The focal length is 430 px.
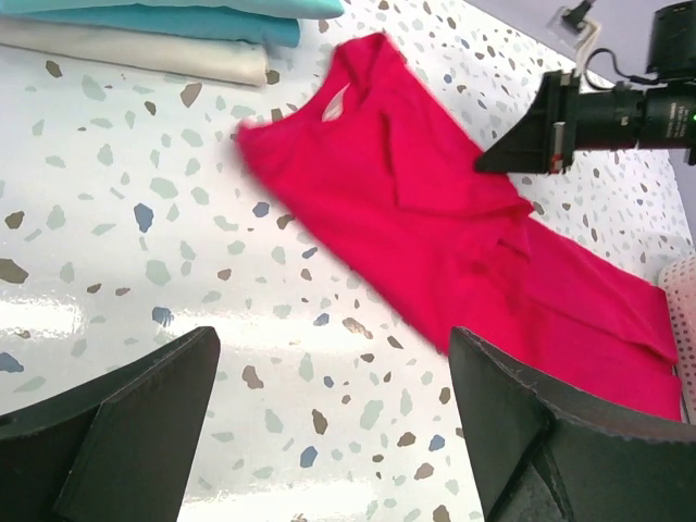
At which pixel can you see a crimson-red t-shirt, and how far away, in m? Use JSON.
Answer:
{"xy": [434, 218], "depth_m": 0.435}

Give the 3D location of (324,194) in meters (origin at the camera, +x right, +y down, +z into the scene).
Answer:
(-0.027, -0.062, 0.375)

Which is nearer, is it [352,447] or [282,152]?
[352,447]

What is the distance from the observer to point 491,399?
0.103 metres

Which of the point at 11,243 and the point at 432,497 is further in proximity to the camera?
the point at 432,497

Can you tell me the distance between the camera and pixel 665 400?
53.5cm

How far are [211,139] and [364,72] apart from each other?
0.183m

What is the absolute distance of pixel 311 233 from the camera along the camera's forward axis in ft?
1.199

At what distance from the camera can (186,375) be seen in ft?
0.386

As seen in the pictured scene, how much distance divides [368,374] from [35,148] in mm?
292

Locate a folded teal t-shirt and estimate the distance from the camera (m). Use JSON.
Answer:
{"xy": [185, 20], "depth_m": 0.310}

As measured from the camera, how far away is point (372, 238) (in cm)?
38.9

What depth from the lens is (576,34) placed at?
1.295 feet

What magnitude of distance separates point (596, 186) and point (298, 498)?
0.584 meters

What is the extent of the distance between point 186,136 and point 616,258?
572 mm

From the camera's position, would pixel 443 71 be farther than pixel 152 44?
Yes

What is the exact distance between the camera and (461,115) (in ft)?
1.679

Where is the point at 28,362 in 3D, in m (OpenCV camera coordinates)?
(-0.194, 0.058, 0.249)

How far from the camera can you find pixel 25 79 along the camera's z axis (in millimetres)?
290
